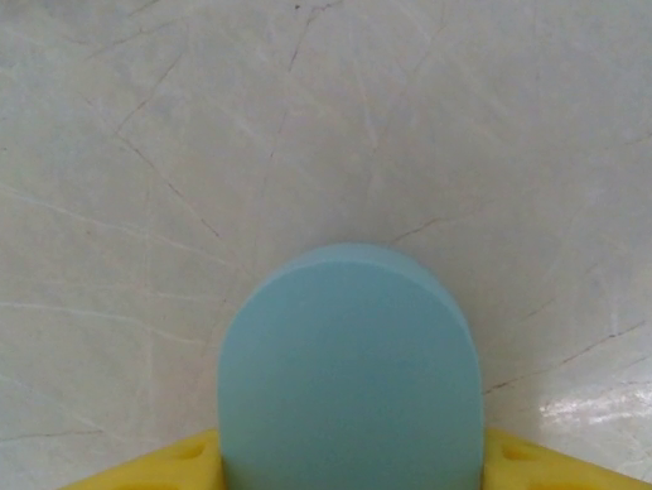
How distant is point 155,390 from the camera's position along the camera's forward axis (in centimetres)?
10.3

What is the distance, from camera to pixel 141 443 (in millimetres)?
105

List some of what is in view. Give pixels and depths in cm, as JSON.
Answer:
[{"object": "light blue case", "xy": [347, 407], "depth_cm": 7.0}]

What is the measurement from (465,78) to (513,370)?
5.5 cm

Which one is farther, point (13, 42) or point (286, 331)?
point (13, 42)

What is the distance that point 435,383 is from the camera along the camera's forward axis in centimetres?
6.8

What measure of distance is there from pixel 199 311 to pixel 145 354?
1.5 centimetres

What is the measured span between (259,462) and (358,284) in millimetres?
31

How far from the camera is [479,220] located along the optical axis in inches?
3.51

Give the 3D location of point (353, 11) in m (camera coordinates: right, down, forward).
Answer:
(0.005, -0.040, 0.086)

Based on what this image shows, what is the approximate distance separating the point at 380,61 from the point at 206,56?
31 millimetres

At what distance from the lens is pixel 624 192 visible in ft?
0.279

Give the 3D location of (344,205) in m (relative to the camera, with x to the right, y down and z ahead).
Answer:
(0.004, -0.007, 0.092)

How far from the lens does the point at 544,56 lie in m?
0.083

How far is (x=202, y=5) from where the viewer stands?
89mm

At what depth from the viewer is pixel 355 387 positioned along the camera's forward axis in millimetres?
69

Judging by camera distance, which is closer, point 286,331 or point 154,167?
point 286,331
